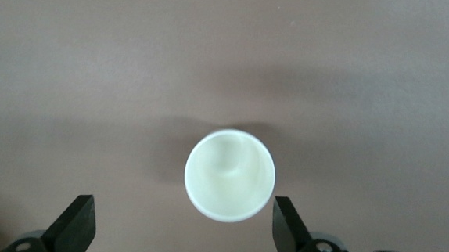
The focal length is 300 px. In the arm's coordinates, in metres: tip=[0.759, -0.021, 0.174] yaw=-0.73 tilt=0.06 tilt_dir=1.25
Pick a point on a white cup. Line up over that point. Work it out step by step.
White cup: at (229, 175)
Spot straight below the gripper: (193, 165)
Error right in the picture ≈ 0.035 m
Error up in the picture ≈ -0.030 m
Picture right, in the arm's axes = (cos(yaw), sin(yaw)) = (cos(-0.73), sin(-0.73)) = (0.745, -0.667)
Picture up, in the arm's axes = (-sin(yaw), cos(yaw)) = (0.667, 0.745)
Move = error right · picture right + error up · picture up = 0.035 · (0.745, -0.667) + (-0.030) · (0.667, 0.745) = (0.006, -0.046) m
Target = tip + move = (0.759, -0.021) + (0.006, -0.046) = (0.765, -0.067) m
Distance to move = √(0.006² + (-0.046)²) = 0.046 m
Lined up before the move (within 0.02 m)? 0.046 ≥ 0.02, so no
